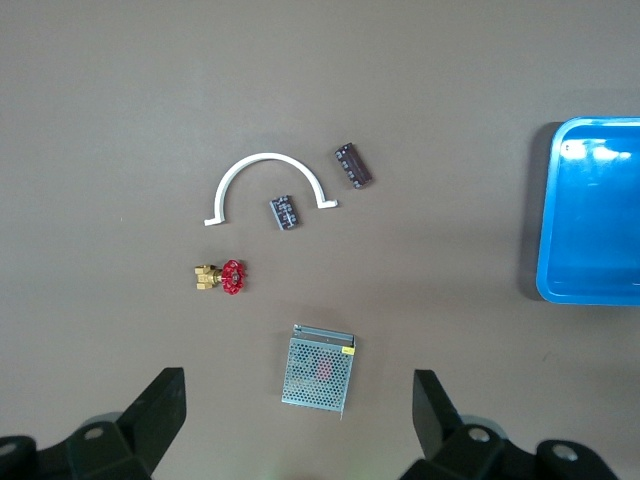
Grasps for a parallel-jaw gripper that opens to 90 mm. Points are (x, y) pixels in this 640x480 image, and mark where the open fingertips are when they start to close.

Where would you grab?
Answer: [[227, 253], [241, 295]]

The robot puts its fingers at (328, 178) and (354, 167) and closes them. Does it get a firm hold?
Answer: No

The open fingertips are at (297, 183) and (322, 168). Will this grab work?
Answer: Yes

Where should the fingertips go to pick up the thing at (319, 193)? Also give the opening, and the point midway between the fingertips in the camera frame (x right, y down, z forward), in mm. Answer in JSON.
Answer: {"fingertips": [[261, 147], [264, 167]], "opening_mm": 29, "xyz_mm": [-89, -129, 575]}

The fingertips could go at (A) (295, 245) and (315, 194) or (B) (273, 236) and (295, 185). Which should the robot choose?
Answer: B

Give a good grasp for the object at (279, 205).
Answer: [[271, 217], [300, 206]]

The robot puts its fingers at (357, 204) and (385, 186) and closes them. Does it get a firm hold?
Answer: No

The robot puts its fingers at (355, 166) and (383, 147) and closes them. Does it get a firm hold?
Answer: No

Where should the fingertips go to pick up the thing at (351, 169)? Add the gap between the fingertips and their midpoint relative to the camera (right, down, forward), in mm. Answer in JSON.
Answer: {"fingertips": [[339, 174], [367, 156]], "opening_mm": 48, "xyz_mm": [44, -115, 570]}

